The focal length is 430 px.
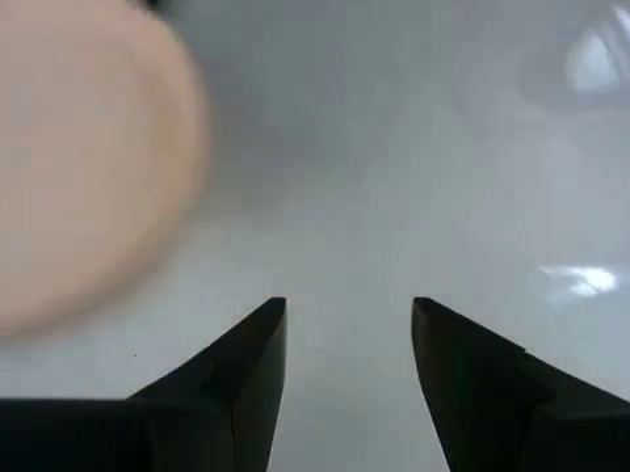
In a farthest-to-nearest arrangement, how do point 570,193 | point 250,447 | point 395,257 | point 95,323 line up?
point 570,193
point 395,257
point 95,323
point 250,447

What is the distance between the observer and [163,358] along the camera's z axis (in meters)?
0.171

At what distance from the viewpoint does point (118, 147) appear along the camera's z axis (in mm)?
199

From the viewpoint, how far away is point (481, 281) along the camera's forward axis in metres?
0.208

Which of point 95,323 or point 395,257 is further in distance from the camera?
point 395,257

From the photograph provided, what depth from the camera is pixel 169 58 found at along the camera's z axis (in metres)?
0.221

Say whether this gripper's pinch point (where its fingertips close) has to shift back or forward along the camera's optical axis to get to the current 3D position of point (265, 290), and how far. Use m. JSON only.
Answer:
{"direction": "forward", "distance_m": 0.079}

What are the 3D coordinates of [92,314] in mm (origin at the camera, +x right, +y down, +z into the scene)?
(-92, 32, 172)

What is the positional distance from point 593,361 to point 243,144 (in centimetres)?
20.0

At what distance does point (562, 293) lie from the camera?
214 millimetres

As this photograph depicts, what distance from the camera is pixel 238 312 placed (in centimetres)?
18.3

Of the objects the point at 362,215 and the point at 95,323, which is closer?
the point at 95,323

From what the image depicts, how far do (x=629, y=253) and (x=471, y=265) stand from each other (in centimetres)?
9.4

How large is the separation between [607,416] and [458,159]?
0.655ft

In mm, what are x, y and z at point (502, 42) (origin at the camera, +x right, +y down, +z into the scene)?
(117, -121, 268)

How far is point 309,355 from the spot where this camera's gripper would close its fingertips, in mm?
79

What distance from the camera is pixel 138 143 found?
202mm

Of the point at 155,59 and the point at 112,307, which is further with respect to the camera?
the point at 155,59

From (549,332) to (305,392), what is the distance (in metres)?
0.122

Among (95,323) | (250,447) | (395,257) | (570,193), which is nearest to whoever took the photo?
(250,447)

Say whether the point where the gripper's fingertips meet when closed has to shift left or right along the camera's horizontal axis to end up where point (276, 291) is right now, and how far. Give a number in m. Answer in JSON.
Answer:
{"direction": "left", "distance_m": 0.026}

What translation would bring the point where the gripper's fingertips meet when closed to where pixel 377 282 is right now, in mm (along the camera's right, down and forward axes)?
(21, 2, 89)

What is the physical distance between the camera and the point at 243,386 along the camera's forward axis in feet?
0.203

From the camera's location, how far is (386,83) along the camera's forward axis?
0.240 m

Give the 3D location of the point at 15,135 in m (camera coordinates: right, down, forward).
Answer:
(-0.138, -0.046, 0.192)

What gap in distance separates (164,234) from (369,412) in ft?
0.387

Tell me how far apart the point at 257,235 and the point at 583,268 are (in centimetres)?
16.8
